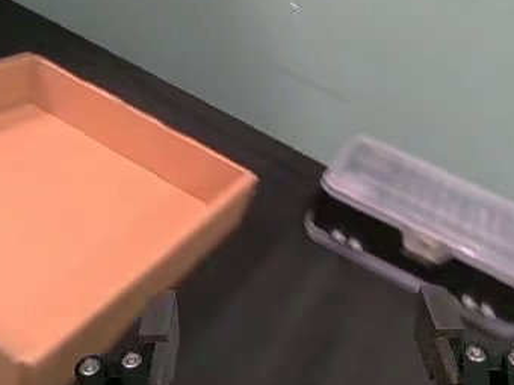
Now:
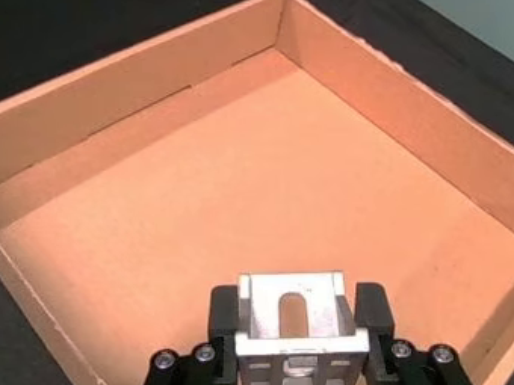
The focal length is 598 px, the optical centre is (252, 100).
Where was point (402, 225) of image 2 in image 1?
[124, 203]
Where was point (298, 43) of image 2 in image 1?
[45, 94]
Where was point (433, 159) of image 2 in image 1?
[148, 162]
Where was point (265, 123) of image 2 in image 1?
[20, 147]
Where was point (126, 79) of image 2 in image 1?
out of view
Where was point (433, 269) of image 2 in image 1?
[144, 226]
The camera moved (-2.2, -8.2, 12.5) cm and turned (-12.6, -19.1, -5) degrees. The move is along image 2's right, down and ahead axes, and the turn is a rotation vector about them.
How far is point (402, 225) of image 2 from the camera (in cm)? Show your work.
Match in image 1: (124, 203)
Lens distortion: small
With the camera's turn undone = (124, 203) rotated by (12.6, 19.1, 5) degrees = (324, 66)
Parallax in y = 66 - 225 = -159 px
Pixels from centre = 66 - 100 = -34 px
Depth = (focal length * move down - pixels from centre * move ahead) / parallax = (598 * (-8.2) - (-34) * 12.5) / (-159) = (-4903.6 - (-425)) / (-159) = -4478.6 / (-159) = 28.2 cm
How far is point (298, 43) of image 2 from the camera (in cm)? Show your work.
Match in image 1: (45, 94)
Lens distortion: small
With the camera's turn undone = (45, 94) rotated by (12.6, 19.1, 5) degrees = (257, -46)
Parallax in y = -46 - 43 = -89 px
Pixels from centre = -46 - 100 = -146 px
Depth = (focal length * move down - pixels from centre * move ahead) / parallax = (598 * (-8.2) - (-146) * 12.5) / (-89) = (-4903.6 - (-1825)) / (-89) = -3078.6 / (-89) = 34.6 cm
